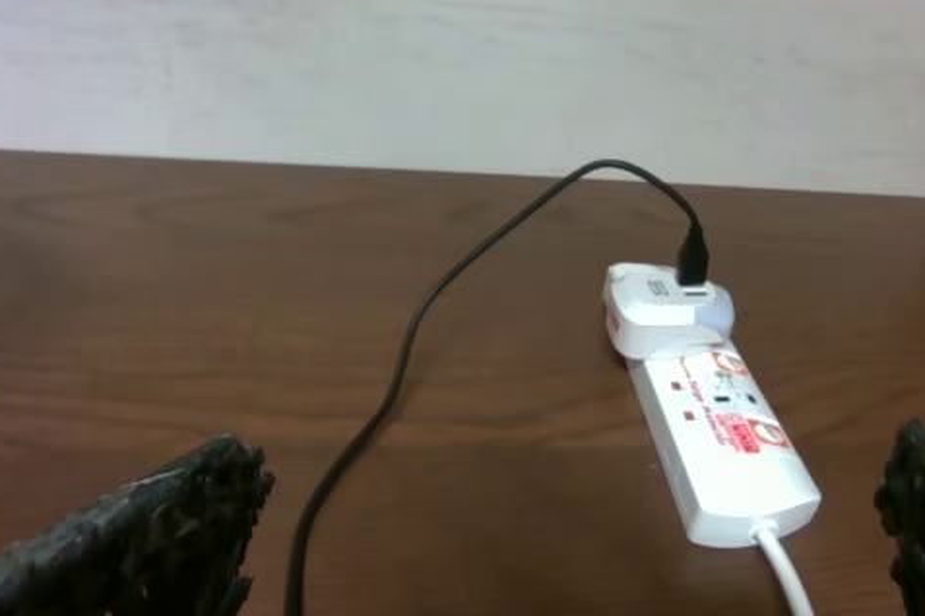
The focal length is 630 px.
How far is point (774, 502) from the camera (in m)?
0.277
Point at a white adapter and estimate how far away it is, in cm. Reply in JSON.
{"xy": [745, 491], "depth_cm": 28.0}
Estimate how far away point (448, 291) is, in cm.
44.0
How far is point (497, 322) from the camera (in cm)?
41.4
